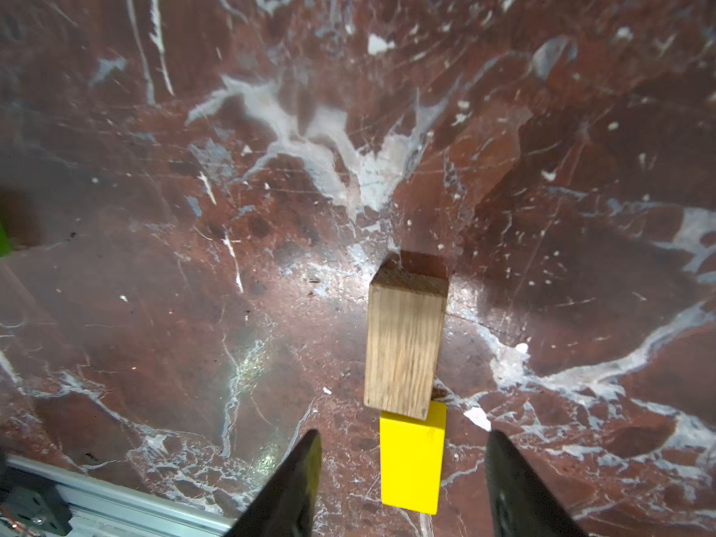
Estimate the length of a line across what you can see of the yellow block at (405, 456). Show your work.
True size ≈ 3.0 cm
Edge pixels: (380, 456), (442, 458)
Apparent size = √((442 − 380)² + (458 − 456)²) = 62 px
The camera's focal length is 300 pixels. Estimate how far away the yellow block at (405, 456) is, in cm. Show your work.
Depth = focal length × true size ÷ apparent size = 300 × 3.0 ÷ 62 = 14.5 cm
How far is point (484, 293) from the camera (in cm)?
12.2
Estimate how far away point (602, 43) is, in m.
0.085
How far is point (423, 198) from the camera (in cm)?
11.2
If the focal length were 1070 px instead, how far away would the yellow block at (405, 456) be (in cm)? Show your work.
Depth = focal length × true size ÷ apparent size = 1070 × 3.0 ÷ 62 = 51.8 cm
